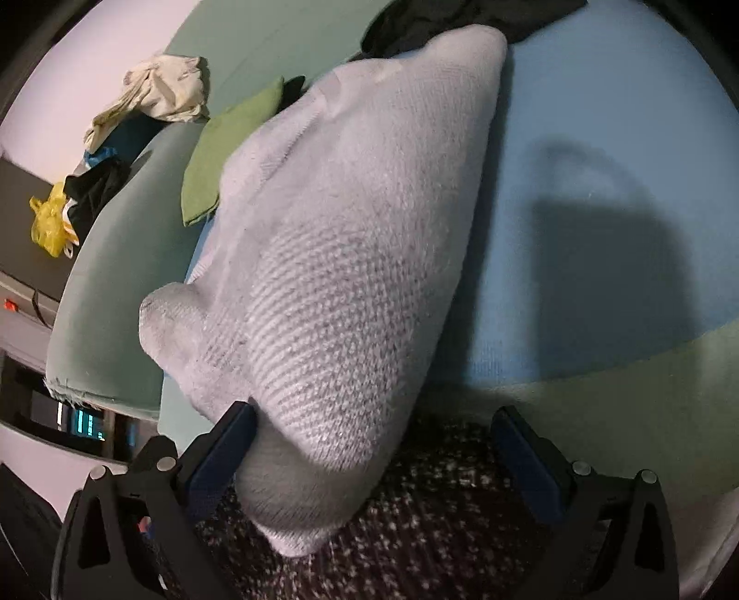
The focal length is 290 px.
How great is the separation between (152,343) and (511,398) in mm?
262

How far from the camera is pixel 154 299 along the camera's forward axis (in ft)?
0.642

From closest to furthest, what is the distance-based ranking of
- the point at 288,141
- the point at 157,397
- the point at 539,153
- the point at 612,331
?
the point at 612,331, the point at 539,153, the point at 288,141, the point at 157,397

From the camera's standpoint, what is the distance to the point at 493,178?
128 mm

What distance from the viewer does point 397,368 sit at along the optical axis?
9.3 cm

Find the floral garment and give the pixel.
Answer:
(429, 516)

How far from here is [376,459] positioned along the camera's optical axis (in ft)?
0.301

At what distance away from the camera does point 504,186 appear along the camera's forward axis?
123mm

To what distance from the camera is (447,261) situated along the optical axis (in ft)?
0.345

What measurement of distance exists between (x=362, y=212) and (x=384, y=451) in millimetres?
86

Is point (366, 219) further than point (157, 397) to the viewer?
No

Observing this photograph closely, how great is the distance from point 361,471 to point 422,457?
2.6 centimetres

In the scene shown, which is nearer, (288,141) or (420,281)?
(420,281)

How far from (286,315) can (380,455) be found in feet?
0.195

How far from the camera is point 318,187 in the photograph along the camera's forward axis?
0.109 metres

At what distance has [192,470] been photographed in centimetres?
6.1

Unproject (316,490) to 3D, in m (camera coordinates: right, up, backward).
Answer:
(-0.019, -0.059, -0.086)

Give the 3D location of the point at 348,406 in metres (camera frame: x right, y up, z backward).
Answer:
(-0.007, -0.027, -0.089)
